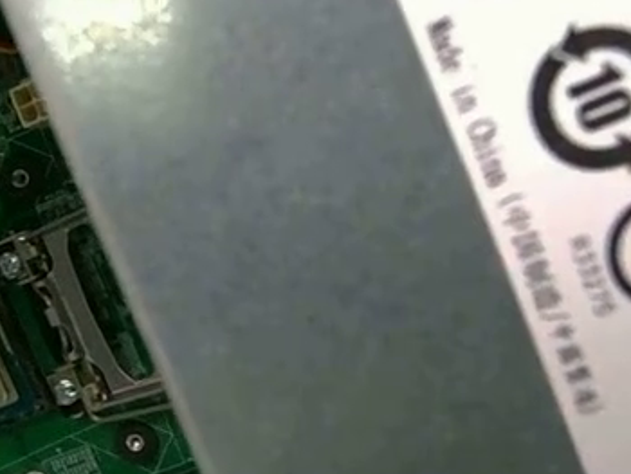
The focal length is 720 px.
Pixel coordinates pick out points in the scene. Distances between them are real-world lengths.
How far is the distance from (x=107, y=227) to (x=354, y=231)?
0.01 metres

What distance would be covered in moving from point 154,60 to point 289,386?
18mm

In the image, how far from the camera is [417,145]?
0.119 ft

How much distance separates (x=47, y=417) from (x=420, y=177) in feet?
0.58

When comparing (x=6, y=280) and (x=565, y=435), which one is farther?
(x=6, y=280)

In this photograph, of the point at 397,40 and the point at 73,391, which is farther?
the point at 73,391

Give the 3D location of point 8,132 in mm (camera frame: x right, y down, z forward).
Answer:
(-78, -27, 176)

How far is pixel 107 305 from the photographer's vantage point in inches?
7.26

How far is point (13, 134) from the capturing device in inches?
6.93

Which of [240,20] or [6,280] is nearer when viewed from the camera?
[240,20]

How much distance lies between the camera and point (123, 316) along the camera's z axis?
0.18 meters

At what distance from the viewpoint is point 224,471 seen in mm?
39

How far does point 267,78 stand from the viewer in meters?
0.04

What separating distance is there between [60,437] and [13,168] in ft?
0.24

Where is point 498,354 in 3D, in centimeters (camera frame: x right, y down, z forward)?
(0.9, 0.6, 3.8)

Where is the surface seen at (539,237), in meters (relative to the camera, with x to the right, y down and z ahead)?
(0.011, 0.000, 0.037)

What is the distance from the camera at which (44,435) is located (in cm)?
18.7

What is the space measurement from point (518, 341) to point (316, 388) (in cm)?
1.1

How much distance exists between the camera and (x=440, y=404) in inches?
1.50

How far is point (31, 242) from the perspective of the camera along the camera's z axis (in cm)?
17.6

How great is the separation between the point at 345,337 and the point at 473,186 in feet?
0.03
